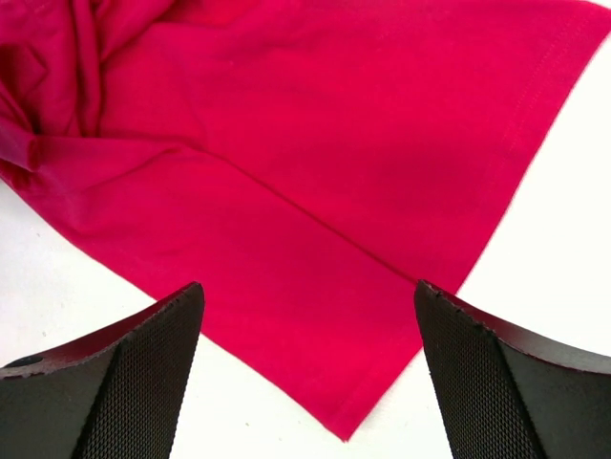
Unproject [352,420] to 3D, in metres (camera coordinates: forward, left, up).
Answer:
(0.295, -0.031, -0.146)

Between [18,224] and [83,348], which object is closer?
[83,348]

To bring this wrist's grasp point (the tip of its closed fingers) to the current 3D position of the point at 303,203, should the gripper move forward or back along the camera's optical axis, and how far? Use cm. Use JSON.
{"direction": "forward", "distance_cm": 11.9}

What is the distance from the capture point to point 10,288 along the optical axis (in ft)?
1.231

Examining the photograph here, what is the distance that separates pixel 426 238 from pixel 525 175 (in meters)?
0.071

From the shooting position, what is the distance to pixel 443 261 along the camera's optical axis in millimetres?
253

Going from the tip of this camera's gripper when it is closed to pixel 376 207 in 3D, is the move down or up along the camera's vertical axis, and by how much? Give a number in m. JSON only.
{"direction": "up", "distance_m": 0.037}

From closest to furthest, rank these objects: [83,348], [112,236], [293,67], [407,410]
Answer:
1. [83,348]
2. [293,67]
3. [407,410]
4. [112,236]

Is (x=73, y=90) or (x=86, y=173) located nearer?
(x=73, y=90)

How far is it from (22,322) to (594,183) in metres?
0.507

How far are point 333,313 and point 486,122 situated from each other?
16.5 centimetres

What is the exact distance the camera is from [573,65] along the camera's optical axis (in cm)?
20.9

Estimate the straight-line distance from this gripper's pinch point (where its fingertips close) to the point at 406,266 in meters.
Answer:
0.129

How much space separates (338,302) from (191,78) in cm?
19.2

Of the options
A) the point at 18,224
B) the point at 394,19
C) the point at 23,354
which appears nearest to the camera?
the point at 394,19

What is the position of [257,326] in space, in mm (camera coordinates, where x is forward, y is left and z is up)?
(301, 45, -73)

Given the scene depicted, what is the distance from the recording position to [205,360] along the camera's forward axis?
0.328 metres

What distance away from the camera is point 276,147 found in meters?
0.264

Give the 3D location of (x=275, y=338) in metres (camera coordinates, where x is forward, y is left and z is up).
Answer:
(0.299, 0.030, -0.082)

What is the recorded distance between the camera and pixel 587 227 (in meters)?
0.226

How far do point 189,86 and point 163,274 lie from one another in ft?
0.495

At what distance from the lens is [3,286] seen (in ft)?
1.237

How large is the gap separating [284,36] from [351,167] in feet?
0.313

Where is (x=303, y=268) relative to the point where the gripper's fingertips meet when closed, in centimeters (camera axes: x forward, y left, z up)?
(13.0, 0.6, -0.6)

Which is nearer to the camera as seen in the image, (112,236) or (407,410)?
(407,410)

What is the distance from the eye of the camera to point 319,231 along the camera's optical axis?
269 millimetres

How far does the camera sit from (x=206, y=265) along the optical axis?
30.0cm
